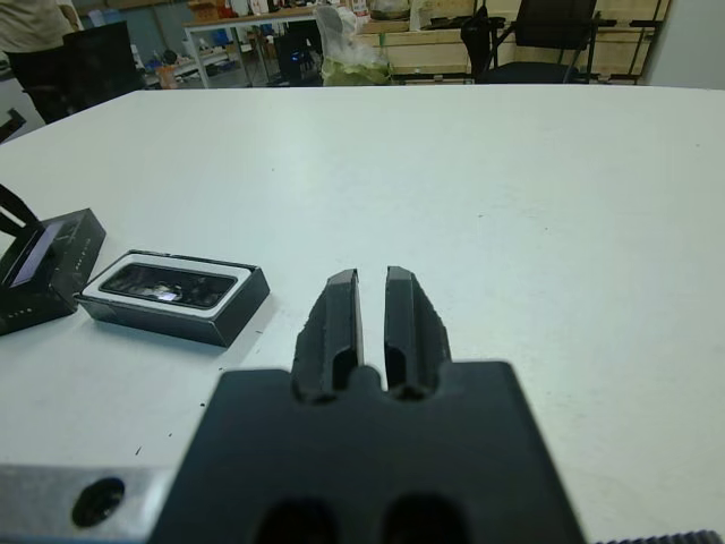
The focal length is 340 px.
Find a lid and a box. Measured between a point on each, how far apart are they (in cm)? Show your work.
Lid: at (40, 266), depth ≈ 22.3 cm
Box: at (181, 317), depth ≈ 18.1 cm
Offset in the image plane ≈ 12.7 cm
Depth offset = 22.3 - 18.1 = 4.2 cm
Total distance = sqrt(offset in the image plane^2 + depth offset^2) = sqrt(12.7^2 + 4.2^2) = 13.4 cm
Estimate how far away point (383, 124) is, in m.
0.452
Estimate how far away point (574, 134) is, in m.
0.370
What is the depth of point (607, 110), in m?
0.416
